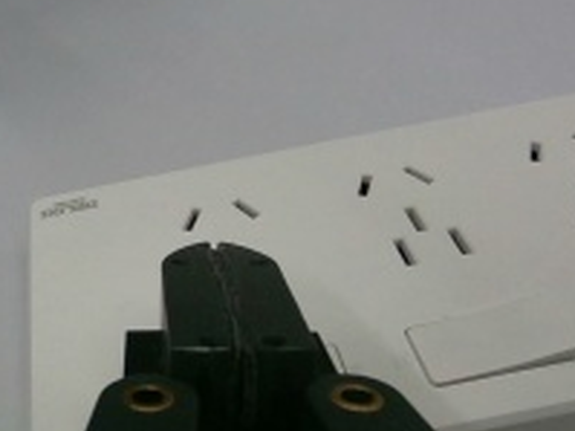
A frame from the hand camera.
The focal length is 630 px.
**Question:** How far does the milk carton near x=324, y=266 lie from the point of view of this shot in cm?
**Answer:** No milk carton in view.

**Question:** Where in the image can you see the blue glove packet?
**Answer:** Blue glove packet not visible.

